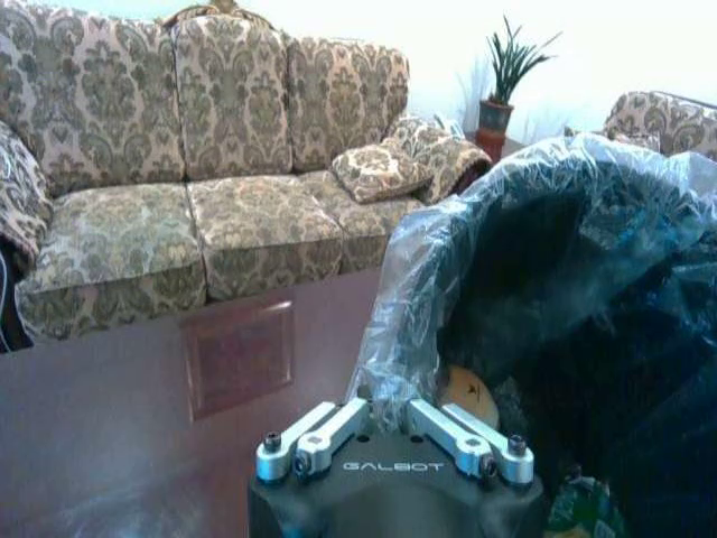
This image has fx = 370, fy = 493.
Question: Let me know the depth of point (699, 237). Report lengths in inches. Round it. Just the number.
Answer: 9

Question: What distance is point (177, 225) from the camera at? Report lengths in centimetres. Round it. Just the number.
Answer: 142

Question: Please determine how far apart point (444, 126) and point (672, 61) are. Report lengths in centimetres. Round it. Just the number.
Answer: 141

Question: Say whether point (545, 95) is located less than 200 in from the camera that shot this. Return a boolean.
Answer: true

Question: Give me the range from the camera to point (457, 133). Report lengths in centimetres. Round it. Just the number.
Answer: 251

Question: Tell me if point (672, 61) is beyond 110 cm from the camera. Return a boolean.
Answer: true

